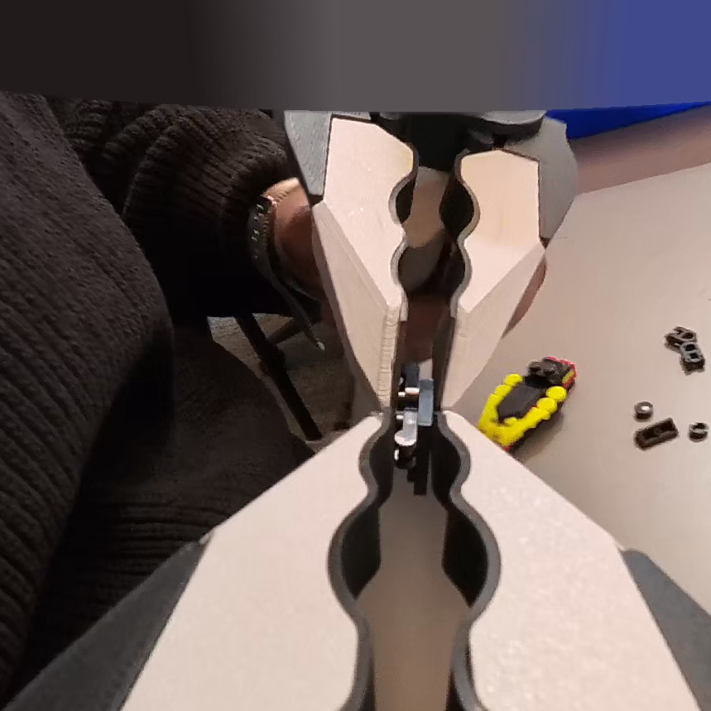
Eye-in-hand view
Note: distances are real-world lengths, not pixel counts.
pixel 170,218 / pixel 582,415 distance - 0.211 m.
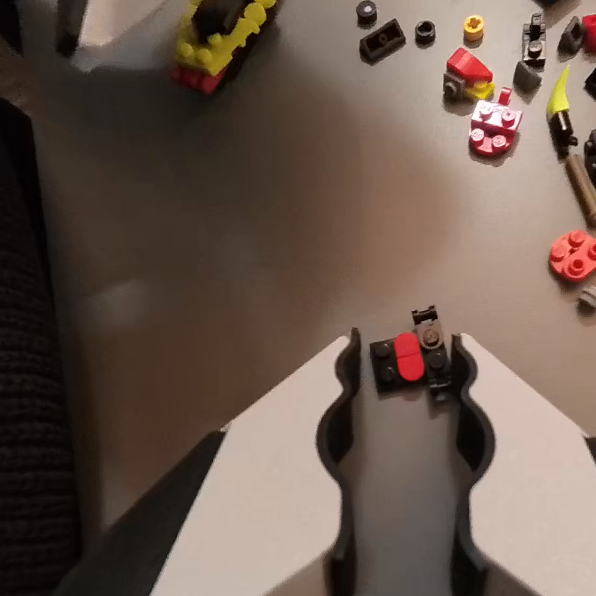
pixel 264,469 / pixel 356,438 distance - 0.070 m.
